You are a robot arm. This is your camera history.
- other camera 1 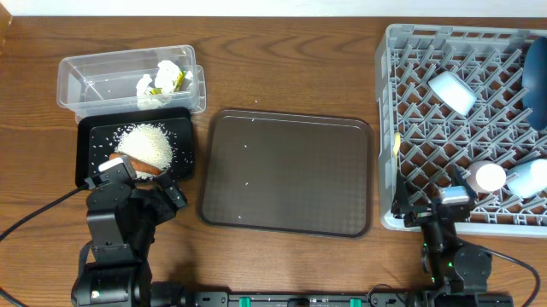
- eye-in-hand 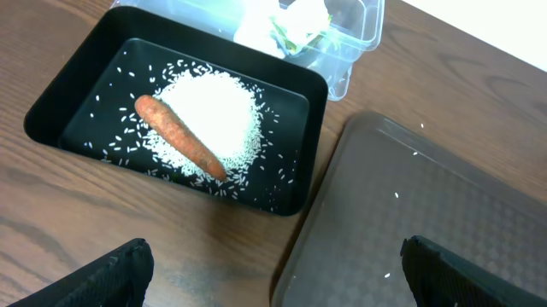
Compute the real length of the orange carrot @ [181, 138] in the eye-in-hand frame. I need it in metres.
0.127
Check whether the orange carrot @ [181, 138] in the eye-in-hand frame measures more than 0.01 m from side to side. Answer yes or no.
yes
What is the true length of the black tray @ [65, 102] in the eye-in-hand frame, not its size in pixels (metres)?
0.275
